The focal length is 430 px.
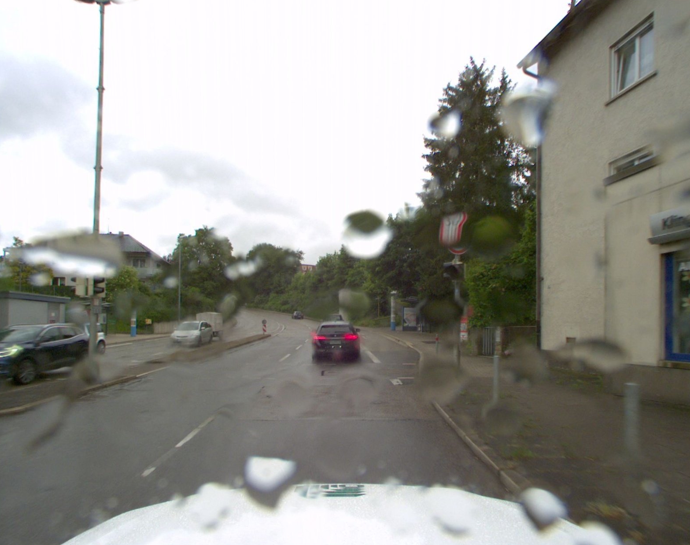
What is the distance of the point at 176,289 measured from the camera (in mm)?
45649

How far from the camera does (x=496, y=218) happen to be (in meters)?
10.6

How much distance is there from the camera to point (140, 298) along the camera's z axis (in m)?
43.4

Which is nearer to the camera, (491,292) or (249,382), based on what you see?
(249,382)

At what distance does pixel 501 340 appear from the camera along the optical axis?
14988mm

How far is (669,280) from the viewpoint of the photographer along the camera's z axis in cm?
709

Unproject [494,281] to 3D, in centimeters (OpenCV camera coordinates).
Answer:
(577, 41, 1715)

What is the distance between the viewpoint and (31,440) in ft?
23.9

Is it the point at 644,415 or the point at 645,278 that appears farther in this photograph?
the point at 645,278

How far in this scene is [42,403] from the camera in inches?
305

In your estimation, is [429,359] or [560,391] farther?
[429,359]

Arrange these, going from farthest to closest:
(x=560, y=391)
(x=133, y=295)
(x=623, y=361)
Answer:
(x=133, y=295) > (x=560, y=391) > (x=623, y=361)

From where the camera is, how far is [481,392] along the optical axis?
8.37 meters

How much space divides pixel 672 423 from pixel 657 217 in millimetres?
3148

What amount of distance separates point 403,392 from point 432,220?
14.1 feet

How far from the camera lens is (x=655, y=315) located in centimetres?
711

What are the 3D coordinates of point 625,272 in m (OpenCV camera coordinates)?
(4.84, 0.05, 7.76)

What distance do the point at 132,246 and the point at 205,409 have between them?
54.6 meters

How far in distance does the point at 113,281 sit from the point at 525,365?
1577 inches

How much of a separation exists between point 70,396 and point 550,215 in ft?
43.7

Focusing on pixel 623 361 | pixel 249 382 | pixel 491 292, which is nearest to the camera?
pixel 623 361

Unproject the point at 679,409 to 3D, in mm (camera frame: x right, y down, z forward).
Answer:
(4840, 1988, 6289)

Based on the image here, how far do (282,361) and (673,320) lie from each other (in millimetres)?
12204
